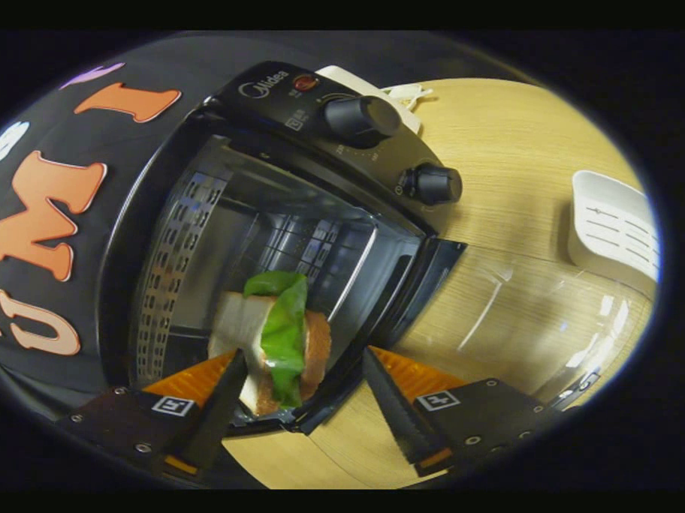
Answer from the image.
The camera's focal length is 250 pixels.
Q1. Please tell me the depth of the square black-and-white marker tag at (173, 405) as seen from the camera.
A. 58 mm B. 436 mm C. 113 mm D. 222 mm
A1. A

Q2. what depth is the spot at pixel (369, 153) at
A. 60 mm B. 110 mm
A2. B

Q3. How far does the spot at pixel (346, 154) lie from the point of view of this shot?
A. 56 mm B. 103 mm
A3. B

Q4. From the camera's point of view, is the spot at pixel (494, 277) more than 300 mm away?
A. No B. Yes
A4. A

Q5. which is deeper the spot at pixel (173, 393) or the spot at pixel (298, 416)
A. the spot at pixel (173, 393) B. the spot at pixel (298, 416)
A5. B

